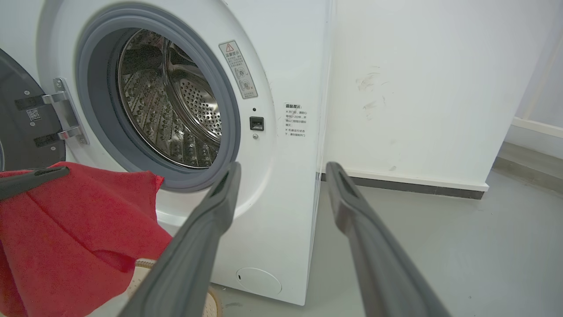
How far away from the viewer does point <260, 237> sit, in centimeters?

around 43.8 cm

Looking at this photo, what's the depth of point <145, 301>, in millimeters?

around 53 mm

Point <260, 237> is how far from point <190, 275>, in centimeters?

around 39.8 cm

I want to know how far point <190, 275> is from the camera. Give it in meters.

around 0.061 m

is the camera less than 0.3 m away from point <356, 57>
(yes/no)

no

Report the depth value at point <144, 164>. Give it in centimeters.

around 48.4 cm

